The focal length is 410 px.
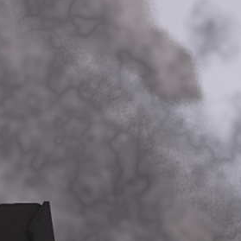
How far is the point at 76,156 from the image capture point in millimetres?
185

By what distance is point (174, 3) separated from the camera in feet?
0.59

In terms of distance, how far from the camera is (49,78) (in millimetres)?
189

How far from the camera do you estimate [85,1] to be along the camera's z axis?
0.617 feet

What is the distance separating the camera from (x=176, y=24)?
7.08 inches
